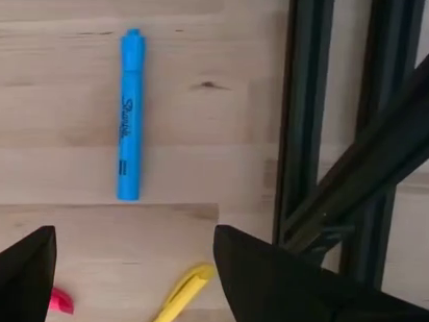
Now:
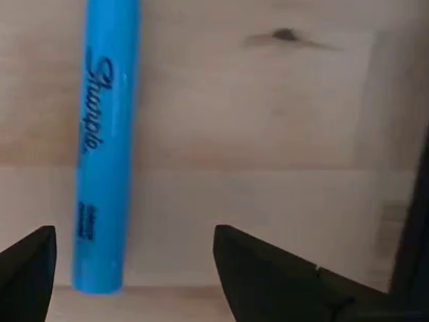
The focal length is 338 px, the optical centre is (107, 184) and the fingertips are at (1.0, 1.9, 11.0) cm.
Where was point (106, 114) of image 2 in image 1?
[130, 121]
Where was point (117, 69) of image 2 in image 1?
[134, 103]
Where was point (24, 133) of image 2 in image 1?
[93, 131]
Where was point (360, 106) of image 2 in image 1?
[246, 115]
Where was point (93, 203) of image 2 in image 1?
[125, 159]
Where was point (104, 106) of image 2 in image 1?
[129, 118]
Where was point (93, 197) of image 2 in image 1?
[125, 157]
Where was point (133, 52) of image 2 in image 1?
[140, 96]
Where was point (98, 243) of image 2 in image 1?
[128, 176]
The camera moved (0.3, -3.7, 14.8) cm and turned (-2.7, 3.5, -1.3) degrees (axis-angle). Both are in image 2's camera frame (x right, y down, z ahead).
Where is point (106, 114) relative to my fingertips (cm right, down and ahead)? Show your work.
In image 1: (130, 121)
Lens distortion: small
Corrected for the turn = (130, 121) rotated by (2.7, -3.5, 1.3) degrees = (111, 105)
Parallax in y = 105 - 114 = -9 px, too small to triangulate
Depth by eye: about 10.5 cm
Right of the camera = (x - centre x) * depth / focal length = (106 - 107) * 10.5 / 338 = 0.0 cm
Down from the camera = (y - centre y) * depth / focal length = (114 - 184) * 10.5 / 338 = -2.2 cm
From the fingertips = (right, down, depth) - fingertips = (0.0, -2.2, 10.5) - (1.0, 1.9, 11.0) = (-1.0, -4.1, -0.5) cm
Is that point where the fingertips would close? no
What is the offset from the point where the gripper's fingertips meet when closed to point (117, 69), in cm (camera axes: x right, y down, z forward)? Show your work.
In image 1: (134, 103)
Lens distortion: small
Corrected for the turn = (134, 103) rotated by (2.7, -3.5, 1.3) degrees = (116, 87)
Parallax in y = 87 - 69 = 18 px
Pixels from centre = 87 - 184 = -97 px
Depth = (focal length * move down - pixels from centre * move ahead) / parallax = (338 * (-3.7) - (-97) * 14.8) / 18 = (-1250.6 - (-1435.6)) / 18 = 185 / 18 = 10.3 cm
Right of the camera = (x - centre x) * depth / focal length = (117 - 107) * 10.3 / 338 = 0.3 cm
Down from the camera = (y - centre y) * depth / focal length = (69 - 184) * 10.3 / 338 = -3.5 cm
From the fingertips = (right, down, depth) - fingertips = (0.3, -3.5, 10.3) - (1.0, 1.9, 11.0) = (-0.7, -5.4, -0.7) cm
Is that point where the fingertips would close? no
